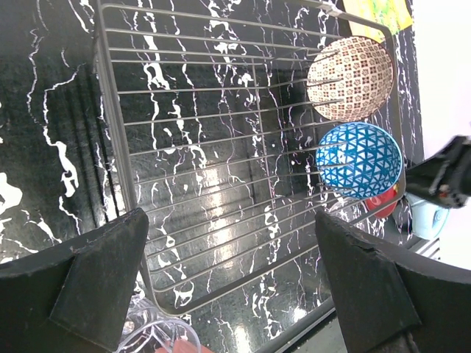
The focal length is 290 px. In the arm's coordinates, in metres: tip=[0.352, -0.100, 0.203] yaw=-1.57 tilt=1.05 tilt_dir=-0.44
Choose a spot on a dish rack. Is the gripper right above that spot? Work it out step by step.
Dish rack: at (234, 196)
Going straight down, the gripper lands at: (129, 201)
Gap right in the picture ~ 0.140 m
Gap up in the picture ~ 0.004 m
Picture right, in the arm's axes = (cos(yaw), sin(yaw)) = (cos(-1.57), sin(-1.57)) = (0.001, -1.000)
Picture up, in the arm's axes = (-sin(yaw), cos(yaw)) = (1.000, 0.001)
Move = gap right * picture right + gap up * picture up = 0.140 * (0.001, -1.000) + 0.004 * (1.000, 0.001) = (0.004, -0.140) m
Target = tip + move = (0.352, -0.100) + (0.004, -0.140) = (0.356, -0.240) m
Length of the move = sqrt(0.004**2 + (-0.140)**2) = 0.140 m
Lined up (within 0.02 m)? 0.140 >= 0.02, so no
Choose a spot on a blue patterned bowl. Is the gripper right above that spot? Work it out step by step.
Blue patterned bowl: at (370, 151)
Going straight down, the gripper lands at: (129, 201)
Gap right in the picture ~ 0.301 m
Gap up in the picture ~ 0.070 m
Picture right, in the arm's axes = (cos(yaw), sin(yaw)) = (cos(-1.57), sin(-1.57)) = (0.001, -1.000)
Picture up, in the arm's axes = (-sin(yaw), cos(yaw)) = (1.000, 0.001)
Move = gap right * picture right + gap up * picture up = 0.301 * (0.001, -1.000) + 0.070 * (1.000, 0.001) = (0.070, -0.301) m
Target = tip + move = (0.352, -0.100) + (0.070, -0.301) = (0.422, -0.401) m
Length of the move = sqrt(0.070**2 + (-0.301)**2) = 0.309 m
Lined up (within 0.02 m)? 0.309 >= 0.02, so no
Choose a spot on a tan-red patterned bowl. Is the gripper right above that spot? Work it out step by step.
Tan-red patterned bowl: at (362, 64)
Going straight down, the gripper lands at: (129, 201)
Gap right in the picture ~ 0.275 m
Gap up in the picture ~ 0.186 m
Picture right, in the arm's axes = (cos(yaw), sin(yaw)) = (cos(-1.57), sin(-1.57)) = (0.001, -1.000)
Picture up, in the arm's axes = (-sin(yaw), cos(yaw)) = (1.000, 0.001)
Move = gap right * picture right + gap up * picture up = 0.275 * (0.001, -1.000) + 0.186 * (1.000, 0.001) = (0.186, -0.275) m
Target = tip + move = (0.352, -0.100) + (0.186, -0.275) = (0.538, -0.375) m
Length of the move = sqrt(0.186**2 + (-0.275)**2) = 0.332 m
Lined up (within 0.02 m)? 0.332 >= 0.02, so no
